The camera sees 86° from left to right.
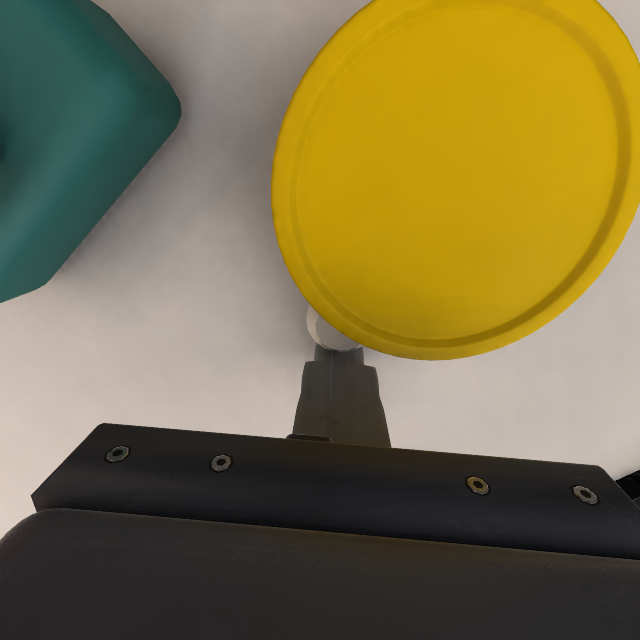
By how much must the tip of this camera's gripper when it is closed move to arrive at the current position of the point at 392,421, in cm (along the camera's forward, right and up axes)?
(2.1, 3.1, -4.0)

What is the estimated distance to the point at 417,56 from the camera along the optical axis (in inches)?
3.06

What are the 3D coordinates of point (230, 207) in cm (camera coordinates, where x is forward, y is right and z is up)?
(14.5, -3.8, 4.8)

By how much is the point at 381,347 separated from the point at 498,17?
8.3 centimetres

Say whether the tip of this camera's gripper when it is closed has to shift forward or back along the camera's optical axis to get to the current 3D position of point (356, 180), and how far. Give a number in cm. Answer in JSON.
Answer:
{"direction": "back", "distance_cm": 7.4}

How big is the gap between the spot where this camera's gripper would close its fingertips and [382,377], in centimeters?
2.9

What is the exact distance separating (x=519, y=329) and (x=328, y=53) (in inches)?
3.46

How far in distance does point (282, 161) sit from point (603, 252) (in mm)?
88

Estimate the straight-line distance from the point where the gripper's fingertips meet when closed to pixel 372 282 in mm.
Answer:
69

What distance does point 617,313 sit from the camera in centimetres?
15.4

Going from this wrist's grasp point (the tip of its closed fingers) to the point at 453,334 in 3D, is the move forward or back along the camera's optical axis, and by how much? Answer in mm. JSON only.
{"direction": "back", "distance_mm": 59}

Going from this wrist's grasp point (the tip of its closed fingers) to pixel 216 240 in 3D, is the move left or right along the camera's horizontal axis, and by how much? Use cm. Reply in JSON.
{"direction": "left", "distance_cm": 5.4}

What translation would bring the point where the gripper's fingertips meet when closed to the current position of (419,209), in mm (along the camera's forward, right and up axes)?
(-72, 18, 44)

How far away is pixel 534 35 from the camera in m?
0.075

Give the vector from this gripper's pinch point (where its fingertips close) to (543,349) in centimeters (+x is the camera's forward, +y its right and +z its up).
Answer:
(0.0, 9.8, 0.1)

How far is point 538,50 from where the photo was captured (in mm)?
76

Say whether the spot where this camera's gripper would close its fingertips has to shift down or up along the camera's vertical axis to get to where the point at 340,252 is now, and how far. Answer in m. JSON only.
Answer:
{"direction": "up", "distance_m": 0.034}

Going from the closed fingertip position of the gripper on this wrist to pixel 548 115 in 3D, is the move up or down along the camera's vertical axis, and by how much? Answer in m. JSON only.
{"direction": "up", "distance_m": 0.063}

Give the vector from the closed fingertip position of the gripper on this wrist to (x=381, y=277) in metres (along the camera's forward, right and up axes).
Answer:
(-0.065, 0.009, 0.027)

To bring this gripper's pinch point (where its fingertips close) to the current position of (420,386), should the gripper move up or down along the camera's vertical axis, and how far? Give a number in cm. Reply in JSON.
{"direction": "down", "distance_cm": 1.9}
